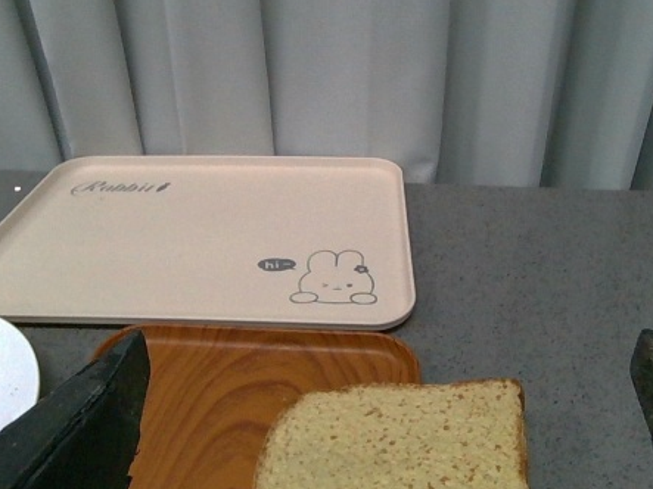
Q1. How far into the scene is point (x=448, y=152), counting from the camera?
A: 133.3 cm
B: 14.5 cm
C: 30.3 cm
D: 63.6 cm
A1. D

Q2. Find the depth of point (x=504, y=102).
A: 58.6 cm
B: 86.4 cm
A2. A

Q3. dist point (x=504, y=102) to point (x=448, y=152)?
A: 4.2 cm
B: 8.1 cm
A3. B

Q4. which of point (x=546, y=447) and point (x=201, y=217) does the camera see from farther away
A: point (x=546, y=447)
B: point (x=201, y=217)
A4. B

